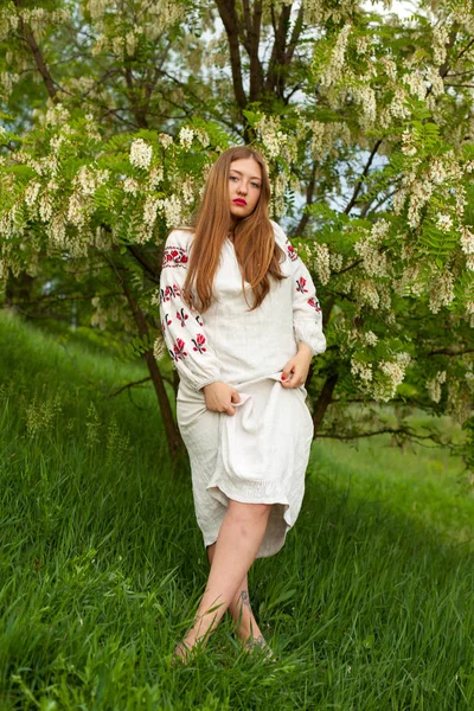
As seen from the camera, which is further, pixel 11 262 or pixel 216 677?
pixel 11 262

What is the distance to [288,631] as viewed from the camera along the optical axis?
3.74m

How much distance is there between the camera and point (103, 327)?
20.2 ft

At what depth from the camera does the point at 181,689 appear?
9.45ft

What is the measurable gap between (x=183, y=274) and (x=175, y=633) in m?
1.48

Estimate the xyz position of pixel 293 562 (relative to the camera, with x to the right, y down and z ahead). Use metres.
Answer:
(0.29, 1.07, 4.29)

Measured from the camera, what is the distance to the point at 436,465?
1342cm

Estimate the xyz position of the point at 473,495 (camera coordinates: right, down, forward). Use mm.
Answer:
(2857, 1697, 10047)

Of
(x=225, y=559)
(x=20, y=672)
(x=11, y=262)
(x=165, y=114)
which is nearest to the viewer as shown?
(x=20, y=672)

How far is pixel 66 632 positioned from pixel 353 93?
11.4 feet

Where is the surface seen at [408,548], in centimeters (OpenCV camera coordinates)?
(117, 131, 568)

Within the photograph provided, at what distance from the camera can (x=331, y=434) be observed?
6586 millimetres

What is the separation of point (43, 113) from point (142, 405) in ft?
9.12

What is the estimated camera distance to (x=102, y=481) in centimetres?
445

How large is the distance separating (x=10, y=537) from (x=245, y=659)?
1.22 meters

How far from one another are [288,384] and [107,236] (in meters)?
1.97

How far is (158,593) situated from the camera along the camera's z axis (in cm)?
353

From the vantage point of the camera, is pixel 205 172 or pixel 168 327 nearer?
pixel 168 327

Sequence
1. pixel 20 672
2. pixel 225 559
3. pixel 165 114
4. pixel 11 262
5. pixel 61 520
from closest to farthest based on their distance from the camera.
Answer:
1. pixel 20 672
2. pixel 225 559
3. pixel 61 520
4. pixel 11 262
5. pixel 165 114

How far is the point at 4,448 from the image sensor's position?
4352 mm

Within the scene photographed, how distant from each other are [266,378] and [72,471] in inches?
55.9

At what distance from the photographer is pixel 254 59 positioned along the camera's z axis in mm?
6012

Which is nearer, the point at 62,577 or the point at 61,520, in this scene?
the point at 62,577
